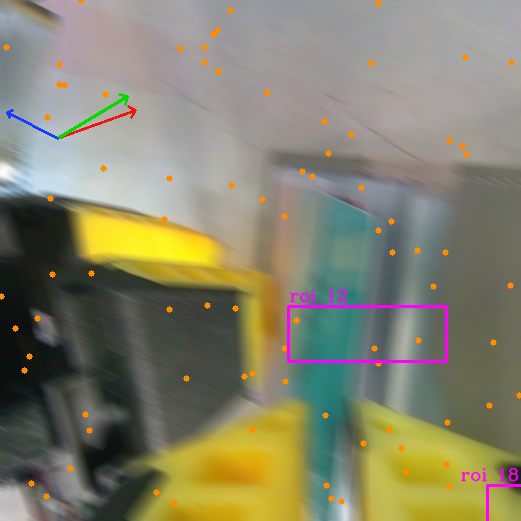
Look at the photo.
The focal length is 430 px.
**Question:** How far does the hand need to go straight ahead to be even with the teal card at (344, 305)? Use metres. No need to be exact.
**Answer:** approx. 0.03 m

